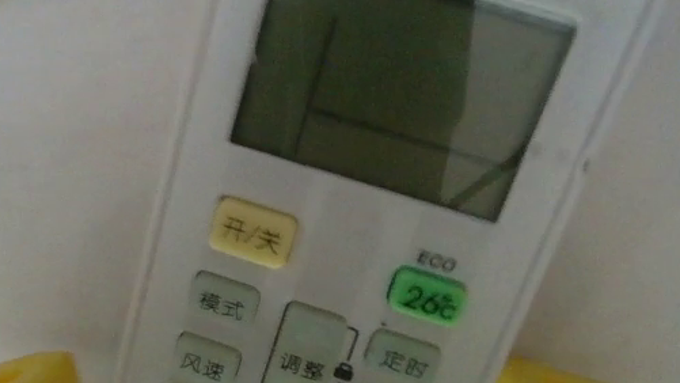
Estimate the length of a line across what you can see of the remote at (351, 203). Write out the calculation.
Real span ~ 5.6 cm
Opposite edges: (174, 157), (547, 254)
Apparent span = sqrt((547 - 174)**2 + (254 - 157)**2) = 385 px
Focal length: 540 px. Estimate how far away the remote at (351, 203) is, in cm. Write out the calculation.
Distance from the camera = focal length * real span / apparent span = 540 * 5.6 / 385 = 7.9 cm
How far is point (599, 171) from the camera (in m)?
0.083
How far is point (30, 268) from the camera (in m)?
0.100
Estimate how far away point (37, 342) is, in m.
0.103
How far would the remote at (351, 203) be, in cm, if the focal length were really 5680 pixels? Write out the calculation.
Distance from the camera = focal length * real span / apparent span = 5680 * 5.6 / 385 = 82.6 cm
